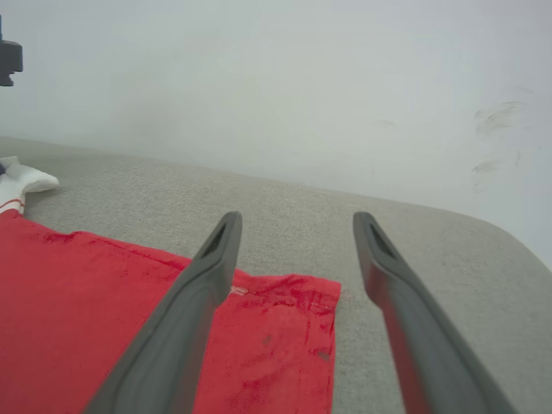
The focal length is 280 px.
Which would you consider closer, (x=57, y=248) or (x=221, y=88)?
(x=57, y=248)

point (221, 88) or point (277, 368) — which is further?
point (221, 88)

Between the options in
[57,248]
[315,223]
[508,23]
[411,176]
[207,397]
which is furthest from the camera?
[411,176]

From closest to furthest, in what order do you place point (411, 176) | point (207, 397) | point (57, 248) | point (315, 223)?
1. point (207, 397)
2. point (57, 248)
3. point (315, 223)
4. point (411, 176)

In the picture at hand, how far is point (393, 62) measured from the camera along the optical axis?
0.45m

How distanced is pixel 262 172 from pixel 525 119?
1.586 feet

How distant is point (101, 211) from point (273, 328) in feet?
0.70

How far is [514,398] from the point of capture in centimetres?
17.2

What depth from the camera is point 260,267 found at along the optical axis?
0.801ft

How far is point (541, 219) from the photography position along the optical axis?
524mm

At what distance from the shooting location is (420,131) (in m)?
0.49

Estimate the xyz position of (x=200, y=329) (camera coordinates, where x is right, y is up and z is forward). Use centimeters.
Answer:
(-1.8, -2.9, 6.9)

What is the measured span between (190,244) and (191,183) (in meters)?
0.13

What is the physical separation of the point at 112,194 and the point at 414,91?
47.7 cm

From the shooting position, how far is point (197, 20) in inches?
18.62

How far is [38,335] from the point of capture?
17.8cm

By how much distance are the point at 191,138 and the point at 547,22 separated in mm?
629

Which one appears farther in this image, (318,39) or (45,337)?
(318,39)

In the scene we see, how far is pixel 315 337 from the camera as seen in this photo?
194 mm

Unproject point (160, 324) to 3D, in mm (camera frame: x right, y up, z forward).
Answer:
(-26, -26, 64)

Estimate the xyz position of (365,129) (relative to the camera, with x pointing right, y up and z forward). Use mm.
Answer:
(163, 143, 506)

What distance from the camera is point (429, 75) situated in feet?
1.46

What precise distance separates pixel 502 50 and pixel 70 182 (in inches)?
25.03
